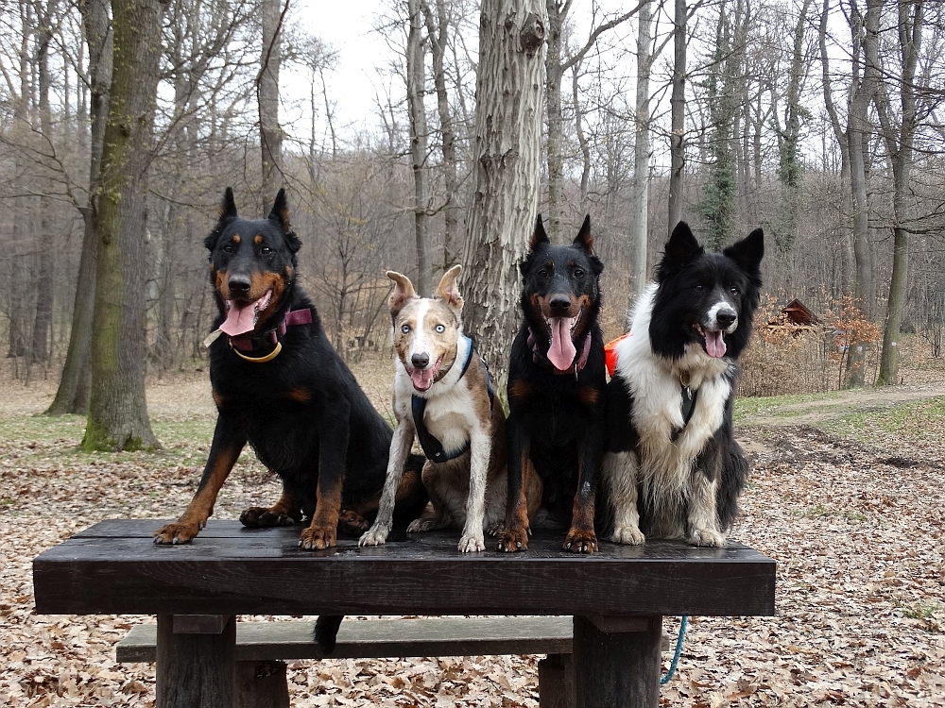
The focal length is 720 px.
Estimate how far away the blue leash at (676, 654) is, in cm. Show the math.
Opposite edges: (688, 617), (664, 684)
Physical size ≈ 35.3 cm
Apparent size = √((688 − 664)² + (684 − 617)²) = 71 px
Depth = focal length × physical size ÷ apparent size = 720 × 35.3 ÷ 71 = 358.0 cm
